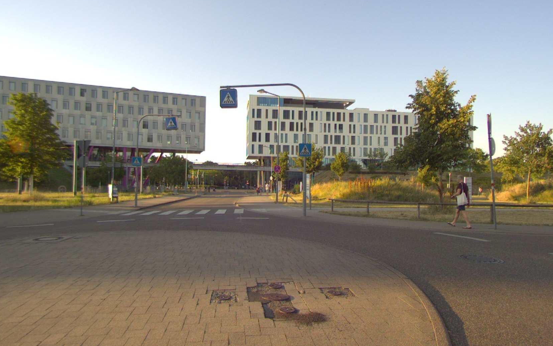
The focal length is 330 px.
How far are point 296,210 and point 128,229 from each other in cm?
885

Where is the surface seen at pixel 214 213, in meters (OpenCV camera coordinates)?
(-3.03, 1.87, 15.90)

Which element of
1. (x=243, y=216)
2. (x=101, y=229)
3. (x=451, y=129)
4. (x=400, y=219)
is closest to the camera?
(x=101, y=229)

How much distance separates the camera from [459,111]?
15309 mm

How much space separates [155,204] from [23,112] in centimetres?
1306

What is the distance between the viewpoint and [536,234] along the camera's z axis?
9431 mm

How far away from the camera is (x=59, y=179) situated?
6510 centimetres

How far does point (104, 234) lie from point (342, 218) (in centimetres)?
872

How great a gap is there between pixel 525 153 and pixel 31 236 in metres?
34.5

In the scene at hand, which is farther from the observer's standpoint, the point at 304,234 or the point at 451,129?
the point at 451,129

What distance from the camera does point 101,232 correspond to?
9660 mm

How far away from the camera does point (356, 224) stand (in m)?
11.5

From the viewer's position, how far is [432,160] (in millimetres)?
16440

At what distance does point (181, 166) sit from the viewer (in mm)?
67453

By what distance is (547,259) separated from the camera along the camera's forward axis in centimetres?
651

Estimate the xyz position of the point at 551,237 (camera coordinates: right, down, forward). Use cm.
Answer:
(724, 163, 889)

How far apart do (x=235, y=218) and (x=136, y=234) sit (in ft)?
16.4

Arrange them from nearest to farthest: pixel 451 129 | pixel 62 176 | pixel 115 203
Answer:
pixel 451 129 < pixel 115 203 < pixel 62 176

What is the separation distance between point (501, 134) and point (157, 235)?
3235 cm

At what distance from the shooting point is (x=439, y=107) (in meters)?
15.6

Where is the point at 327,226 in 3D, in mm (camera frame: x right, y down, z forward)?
(1665, 1705, 10940)

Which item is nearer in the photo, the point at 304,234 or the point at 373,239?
the point at 373,239

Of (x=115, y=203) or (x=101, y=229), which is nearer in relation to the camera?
(x=101, y=229)
